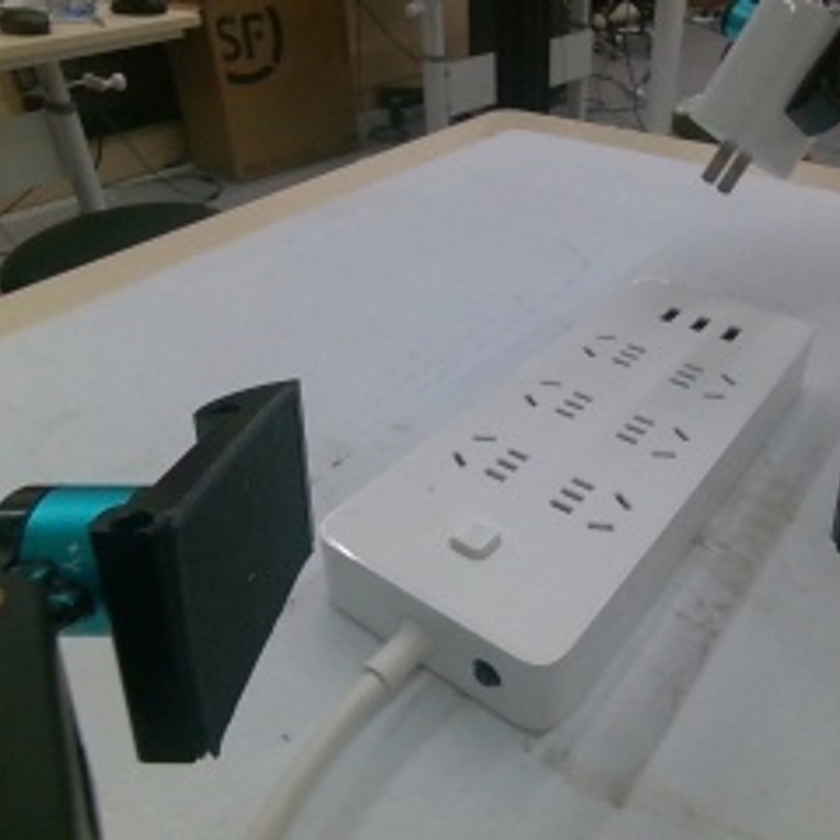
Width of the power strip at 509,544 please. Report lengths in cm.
8.8 centimetres
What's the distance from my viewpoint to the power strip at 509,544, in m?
0.223 metres
